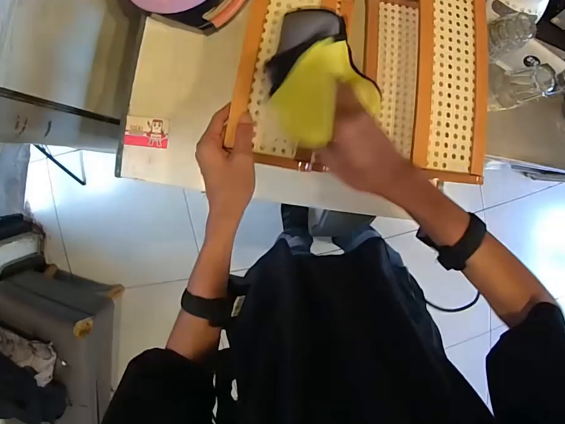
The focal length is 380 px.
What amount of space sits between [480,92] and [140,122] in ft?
1.74

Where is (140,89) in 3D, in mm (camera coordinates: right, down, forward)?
(-239, -200, 583)

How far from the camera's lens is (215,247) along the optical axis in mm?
416

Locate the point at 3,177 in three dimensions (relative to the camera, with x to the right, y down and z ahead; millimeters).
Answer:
(-1315, -113, 1443)

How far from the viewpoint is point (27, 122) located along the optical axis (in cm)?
44.2

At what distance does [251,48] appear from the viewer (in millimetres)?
423

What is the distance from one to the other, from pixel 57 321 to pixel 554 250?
218.6cm

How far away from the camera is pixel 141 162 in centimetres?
60.4

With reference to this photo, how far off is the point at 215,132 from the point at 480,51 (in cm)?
36.7

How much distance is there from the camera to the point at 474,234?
0.36 m

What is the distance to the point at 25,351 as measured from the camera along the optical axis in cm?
97.4

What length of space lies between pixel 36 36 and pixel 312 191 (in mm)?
506

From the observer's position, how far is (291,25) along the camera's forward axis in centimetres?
40.7

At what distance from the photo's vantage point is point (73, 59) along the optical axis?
525mm

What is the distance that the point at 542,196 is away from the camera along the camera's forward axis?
1.54 meters

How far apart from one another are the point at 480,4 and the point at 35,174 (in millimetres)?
1732

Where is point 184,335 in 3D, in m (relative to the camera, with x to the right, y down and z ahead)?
(-0.108, 0.143, 0.406)
